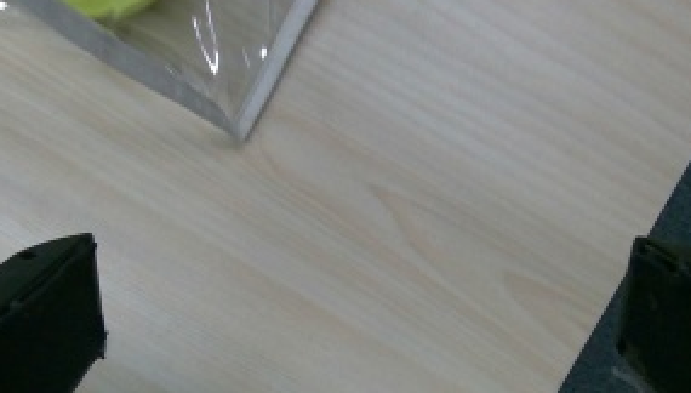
Range to pixel (x=614, y=115)? Roughly is fine. Spell it out.
Answer: Thirty centimetres.
From where this photo was taken, how far away is the pouch seen at (x=250, y=73)? Roughly is fine. Spell it out.
Answer: Twenty-eight centimetres.
how far pixel (x=284, y=214) from the pouch seen at (x=250, y=73)
Roughly is fine. Spell it out.
Answer: Eight centimetres.
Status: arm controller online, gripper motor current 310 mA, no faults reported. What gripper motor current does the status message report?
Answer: The reported gripper motor current is 310 mA.
Could you estimate how far pixel (x=476, y=350) is from the camera? Roughly is fine. Spell it out.
Answer: Twenty-nine centimetres.
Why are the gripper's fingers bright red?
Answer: They aren't red; the gripper's fingers are black.
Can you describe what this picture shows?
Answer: A light wood-grain surface is seen between two black gripper fingers, with the corner of a clear, grey-edged pouch holding something yellow-green at the top left and a dark area at the right.
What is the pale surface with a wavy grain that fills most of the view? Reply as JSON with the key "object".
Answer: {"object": "wood-grain tabletop"}
